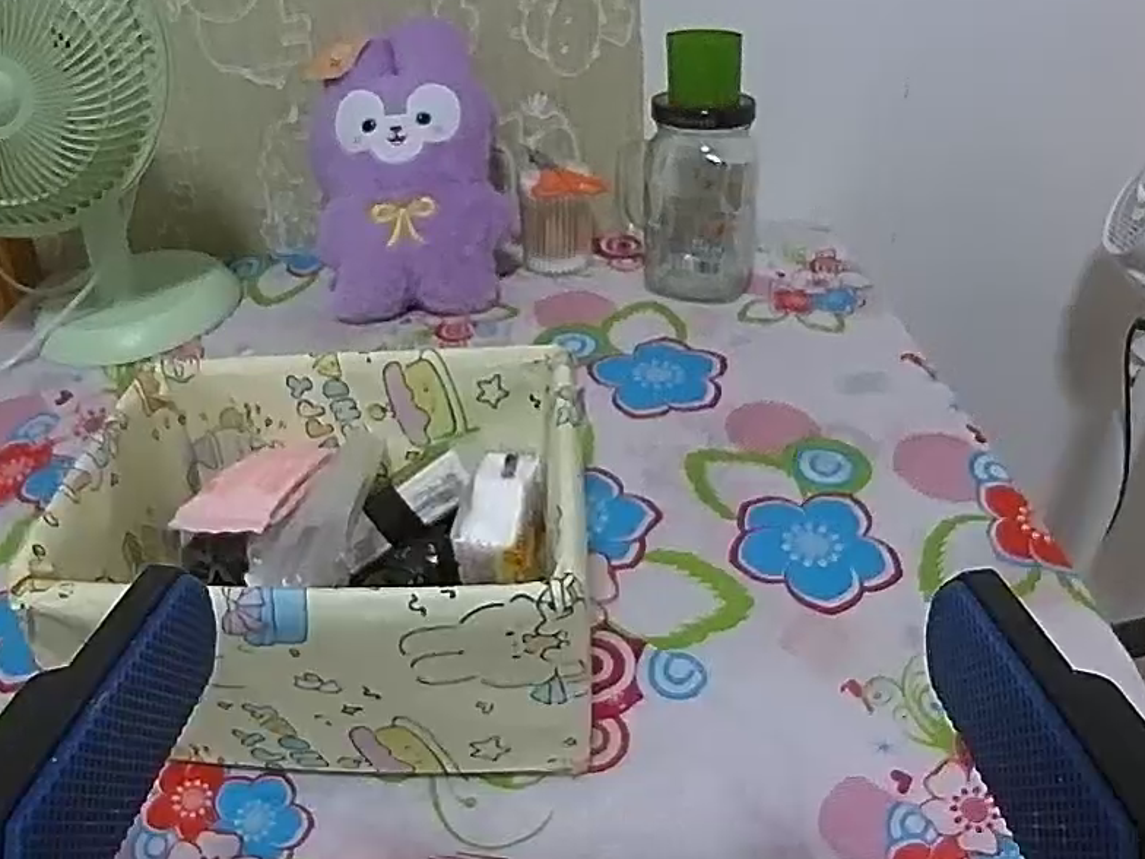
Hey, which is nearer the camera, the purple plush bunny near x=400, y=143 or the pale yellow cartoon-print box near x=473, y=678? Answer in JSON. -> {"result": "pale yellow cartoon-print box"}
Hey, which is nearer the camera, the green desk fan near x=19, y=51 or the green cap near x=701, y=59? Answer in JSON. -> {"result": "green desk fan"}
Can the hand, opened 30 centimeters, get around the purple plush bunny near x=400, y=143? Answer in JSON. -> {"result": true}
